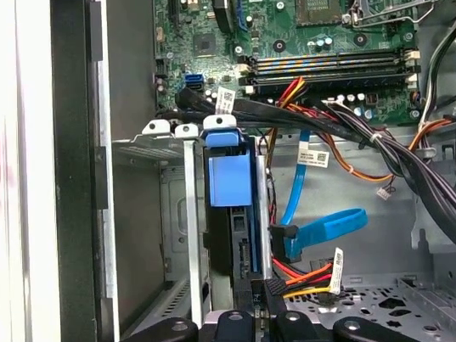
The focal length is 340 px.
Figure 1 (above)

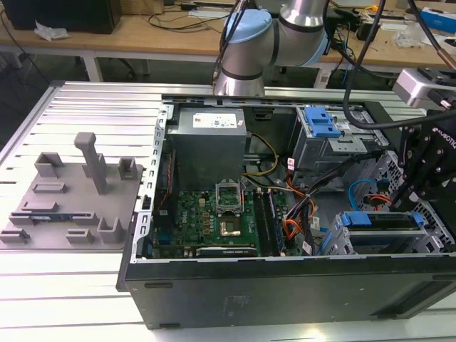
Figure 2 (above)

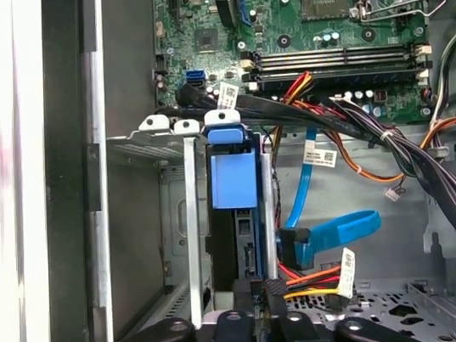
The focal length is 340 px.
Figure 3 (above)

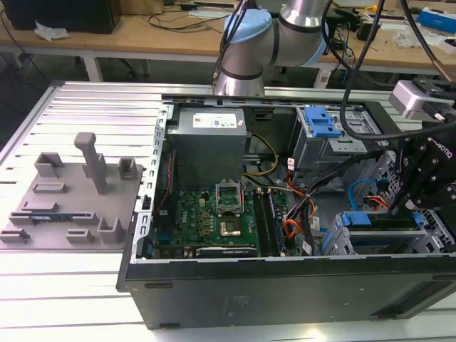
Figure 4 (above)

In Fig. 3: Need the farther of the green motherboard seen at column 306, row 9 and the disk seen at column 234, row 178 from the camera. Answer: the green motherboard
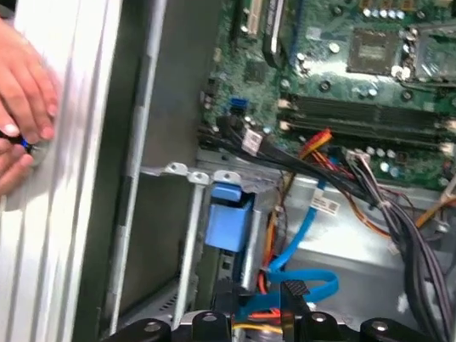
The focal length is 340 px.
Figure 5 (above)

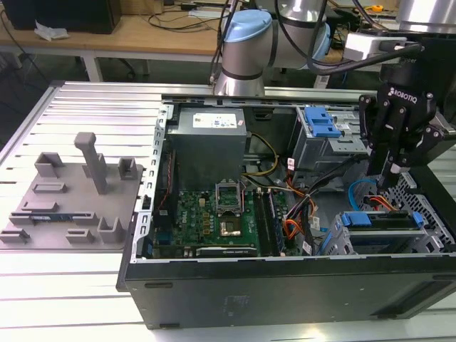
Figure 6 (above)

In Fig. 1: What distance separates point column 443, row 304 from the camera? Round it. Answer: Looks like 26 centimetres.
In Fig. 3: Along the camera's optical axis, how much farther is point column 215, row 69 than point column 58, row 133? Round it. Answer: About 15 centimetres further away.
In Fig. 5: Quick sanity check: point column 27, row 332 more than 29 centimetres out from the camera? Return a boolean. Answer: True
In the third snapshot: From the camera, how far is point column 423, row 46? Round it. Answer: Roughly 28 centimetres from the viewpoint.
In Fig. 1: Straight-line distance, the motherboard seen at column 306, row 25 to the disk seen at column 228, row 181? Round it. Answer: Roughly 21 centimetres in a straight line.
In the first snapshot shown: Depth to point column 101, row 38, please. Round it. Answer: Roughly 17 centimetres.
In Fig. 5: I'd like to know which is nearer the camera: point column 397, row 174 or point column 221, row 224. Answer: Point column 221, row 224, it seems.
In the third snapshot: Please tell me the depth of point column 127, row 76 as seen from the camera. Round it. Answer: Approximately 23 centimetres.
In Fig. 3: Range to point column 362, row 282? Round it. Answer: The camera is 30 centimetres from point column 362, row 282.
